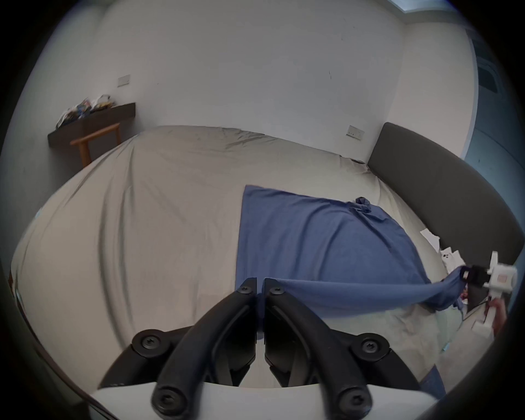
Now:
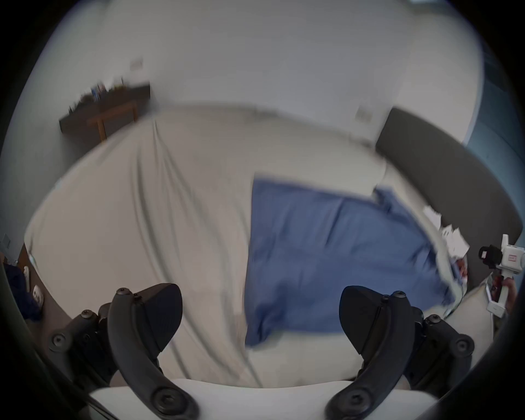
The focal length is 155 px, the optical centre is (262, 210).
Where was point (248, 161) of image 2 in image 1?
[217, 205]
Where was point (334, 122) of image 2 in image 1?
[324, 143]
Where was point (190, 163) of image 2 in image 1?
[153, 210]
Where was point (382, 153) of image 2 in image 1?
[375, 173]
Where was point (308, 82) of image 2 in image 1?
[295, 101]
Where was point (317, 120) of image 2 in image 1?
[305, 142]
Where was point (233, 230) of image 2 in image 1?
[187, 305]
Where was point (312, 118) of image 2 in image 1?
[300, 140]
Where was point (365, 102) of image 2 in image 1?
[356, 120]
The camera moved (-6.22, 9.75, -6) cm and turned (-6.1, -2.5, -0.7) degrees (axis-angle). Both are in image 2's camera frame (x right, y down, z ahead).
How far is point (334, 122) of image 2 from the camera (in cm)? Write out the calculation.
Same point in image 1: (324, 143)
Lens distortion: too large to triangulate
Depth ≈ 115.7 cm
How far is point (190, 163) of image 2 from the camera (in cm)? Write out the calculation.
Same point in image 1: (153, 210)
Lens distortion: too large to triangulate
Depth ≈ 41.7 cm
